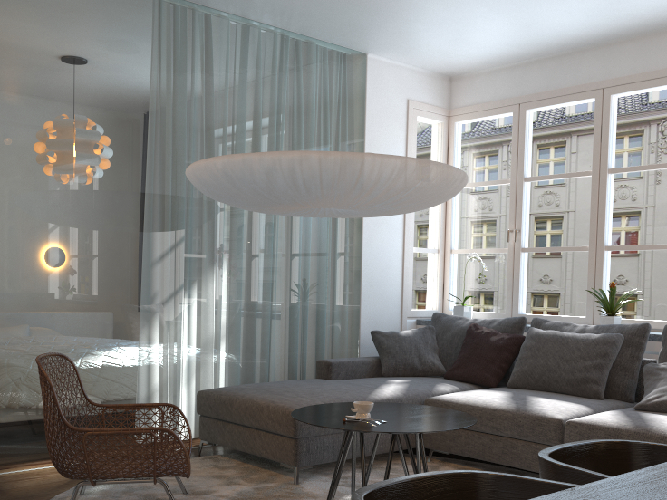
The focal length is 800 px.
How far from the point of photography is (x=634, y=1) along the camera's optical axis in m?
4.94

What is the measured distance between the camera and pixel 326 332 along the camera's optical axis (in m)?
5.81

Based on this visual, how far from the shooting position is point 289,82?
18.5 feet

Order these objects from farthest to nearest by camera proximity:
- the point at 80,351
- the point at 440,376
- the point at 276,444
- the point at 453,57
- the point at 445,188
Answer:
the point at 453,57, the point at 440,376, the point at 80,351, the point at 276,444, the point at 445,188

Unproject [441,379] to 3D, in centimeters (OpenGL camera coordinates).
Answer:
(73, -88, -538)

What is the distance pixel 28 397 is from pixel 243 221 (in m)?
1.78

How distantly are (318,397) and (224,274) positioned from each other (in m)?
1.20

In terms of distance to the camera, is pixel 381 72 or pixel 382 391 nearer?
pixel 382 391

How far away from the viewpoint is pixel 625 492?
1.49 m

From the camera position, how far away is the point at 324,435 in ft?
14.0

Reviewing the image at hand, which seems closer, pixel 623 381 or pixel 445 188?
pixel 445 188

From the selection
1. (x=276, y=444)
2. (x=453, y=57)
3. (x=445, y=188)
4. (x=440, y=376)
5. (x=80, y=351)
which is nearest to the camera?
(x=445, y=188)

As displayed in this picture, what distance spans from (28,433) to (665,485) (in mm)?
3680

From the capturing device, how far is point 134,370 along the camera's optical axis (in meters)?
4.78

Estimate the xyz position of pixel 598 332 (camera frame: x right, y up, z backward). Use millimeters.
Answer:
(1642, -514, -4947)

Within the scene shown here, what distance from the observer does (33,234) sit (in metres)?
4.40

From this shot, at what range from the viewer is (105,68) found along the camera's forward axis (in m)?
4.72

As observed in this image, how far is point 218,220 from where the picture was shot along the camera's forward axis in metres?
5.21

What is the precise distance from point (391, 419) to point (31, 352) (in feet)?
6.94

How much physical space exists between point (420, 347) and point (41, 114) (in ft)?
9.46

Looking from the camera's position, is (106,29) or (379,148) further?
(379,148)

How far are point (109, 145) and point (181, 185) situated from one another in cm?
52

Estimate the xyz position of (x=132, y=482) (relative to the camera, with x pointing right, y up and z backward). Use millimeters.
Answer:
(-869, -1003, -3380)
